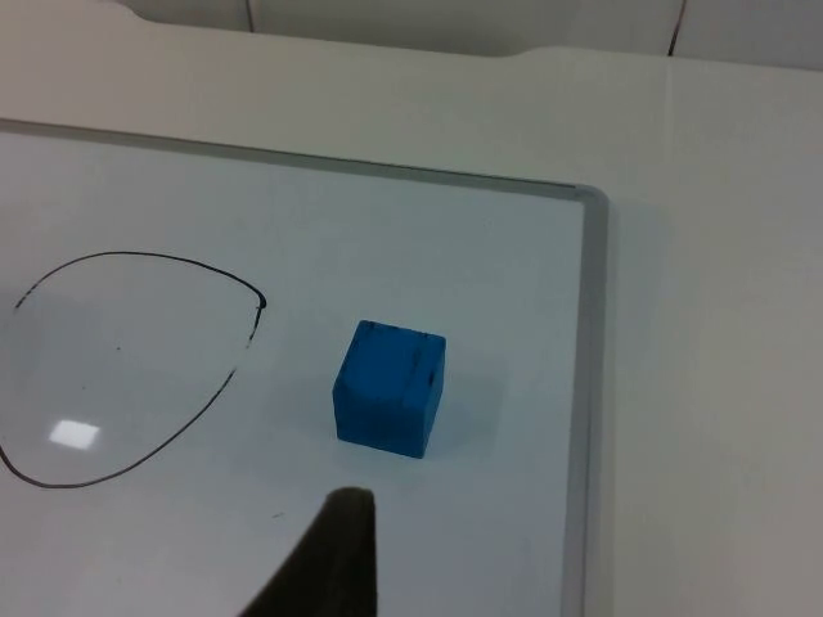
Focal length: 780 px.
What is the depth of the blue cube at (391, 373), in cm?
42.1
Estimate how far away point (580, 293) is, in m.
0.499
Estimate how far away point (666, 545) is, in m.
0.392
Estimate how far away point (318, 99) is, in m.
0.640
